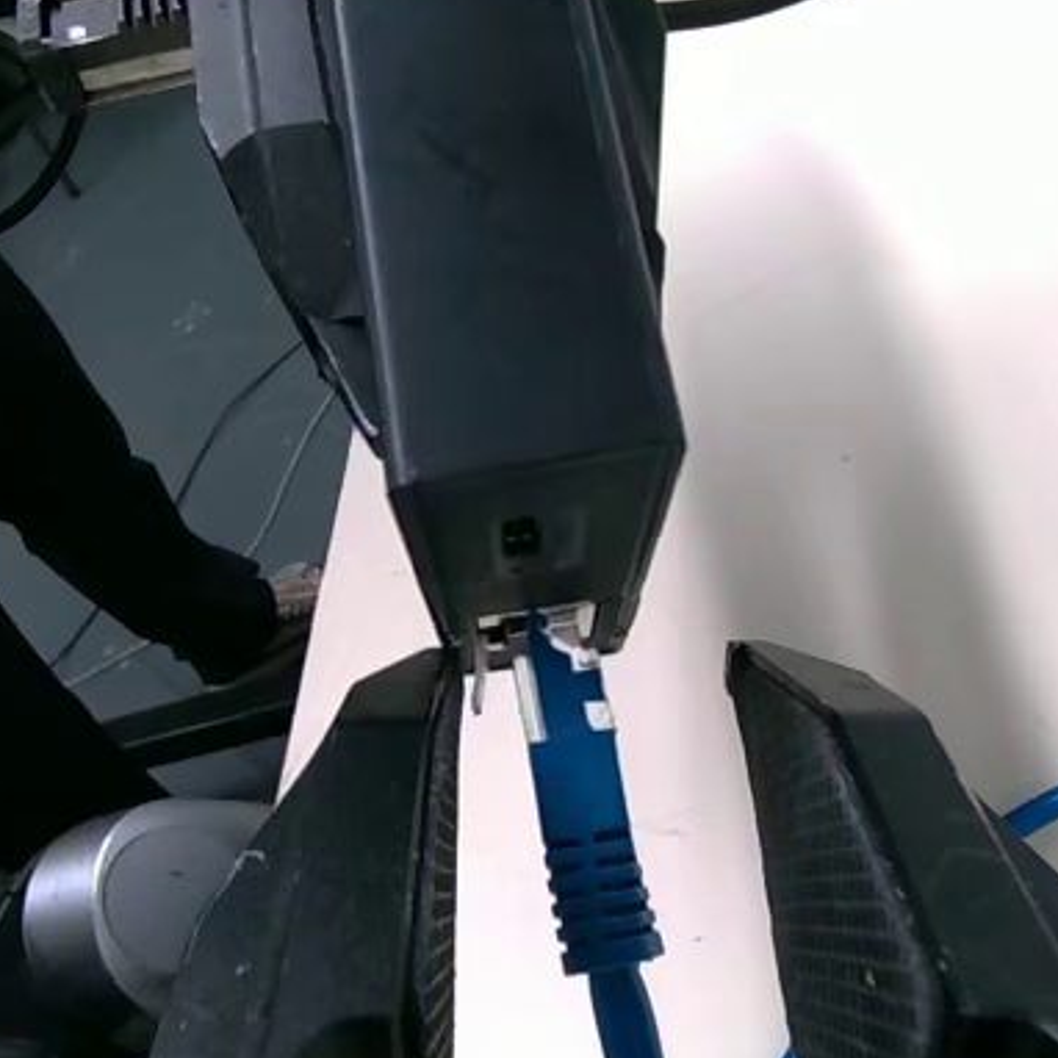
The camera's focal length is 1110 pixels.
**Question:** What is the maximum extent of the blue plug in centimeters?
**Answer:** Around 3.1 cm

**Question:** How far back from the lens is the blue plug in centimeters?
**Answer:** Around 10.7 cm

